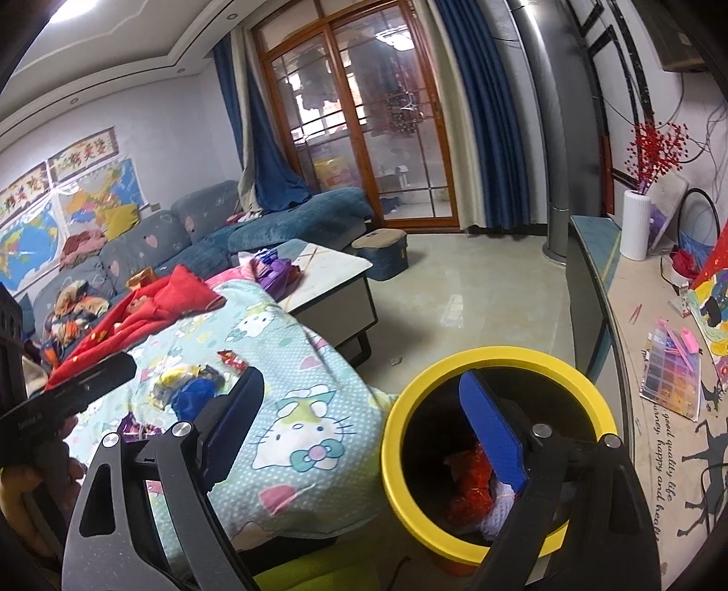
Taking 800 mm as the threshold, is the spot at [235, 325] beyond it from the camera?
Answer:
No
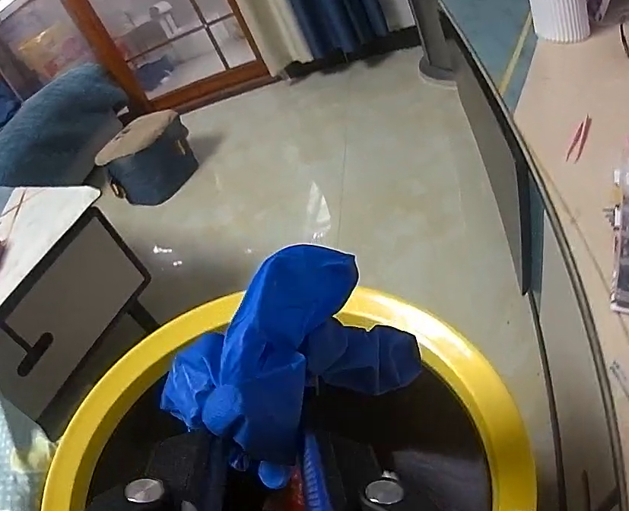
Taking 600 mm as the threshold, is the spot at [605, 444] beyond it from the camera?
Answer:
No
